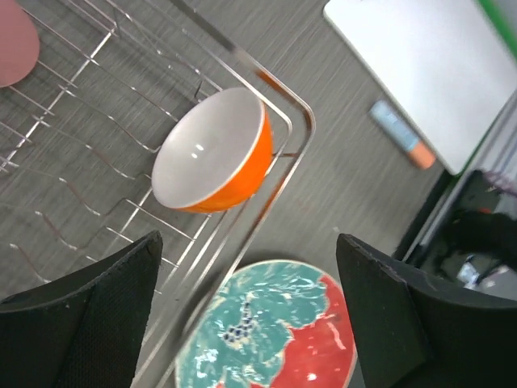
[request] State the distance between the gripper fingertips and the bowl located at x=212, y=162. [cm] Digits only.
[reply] 12.2
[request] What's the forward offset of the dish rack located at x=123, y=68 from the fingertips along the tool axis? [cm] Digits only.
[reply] 21.8
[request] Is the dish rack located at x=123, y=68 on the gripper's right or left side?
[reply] left
